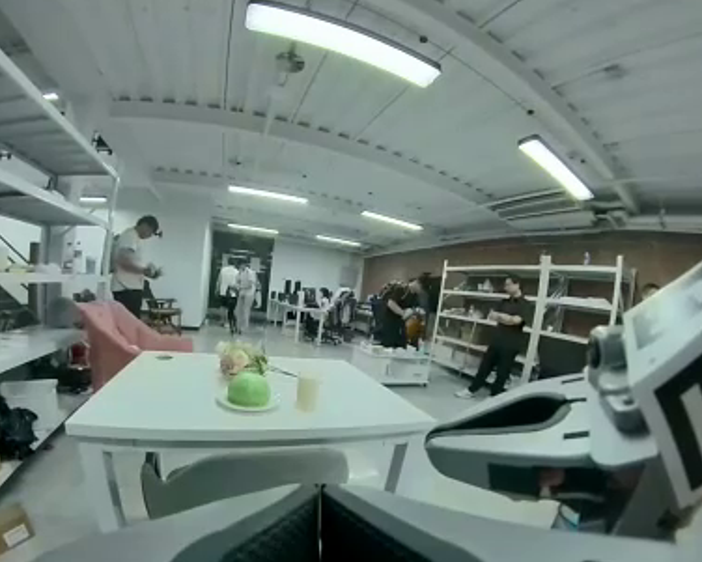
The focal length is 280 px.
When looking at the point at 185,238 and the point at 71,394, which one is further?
the point at 185,238

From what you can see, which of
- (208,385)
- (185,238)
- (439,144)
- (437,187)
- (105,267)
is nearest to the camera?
(208,385)

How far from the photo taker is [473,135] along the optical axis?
9.455ft

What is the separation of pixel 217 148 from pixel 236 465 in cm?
428.7

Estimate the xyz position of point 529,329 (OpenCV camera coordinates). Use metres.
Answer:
(2.382, 0.552, 3.446)

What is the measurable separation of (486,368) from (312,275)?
3.427m

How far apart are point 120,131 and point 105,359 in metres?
3.171

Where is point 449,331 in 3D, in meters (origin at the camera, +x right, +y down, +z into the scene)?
(1.803, 0.874, 5.002)

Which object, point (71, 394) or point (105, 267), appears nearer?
point (71, 394)

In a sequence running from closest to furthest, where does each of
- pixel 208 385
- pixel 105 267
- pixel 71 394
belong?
pixel 208 385, pixel 71 394, pixel 105 267

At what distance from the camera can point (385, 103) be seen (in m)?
2.644

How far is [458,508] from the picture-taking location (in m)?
1.220

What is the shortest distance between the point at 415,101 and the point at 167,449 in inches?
122.06

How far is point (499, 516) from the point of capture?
115.5cm

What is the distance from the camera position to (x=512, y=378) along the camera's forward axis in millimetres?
3516

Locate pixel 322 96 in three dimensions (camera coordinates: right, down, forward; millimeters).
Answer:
(-236, -1817, 2600)

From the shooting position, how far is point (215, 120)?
2705mm

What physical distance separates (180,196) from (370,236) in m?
3.706

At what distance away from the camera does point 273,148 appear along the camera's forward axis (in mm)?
3654

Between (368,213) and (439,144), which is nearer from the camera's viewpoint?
(439,144)

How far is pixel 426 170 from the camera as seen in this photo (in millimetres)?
3801

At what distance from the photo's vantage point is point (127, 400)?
0.449 m

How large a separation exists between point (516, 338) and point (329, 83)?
3404 millimetres
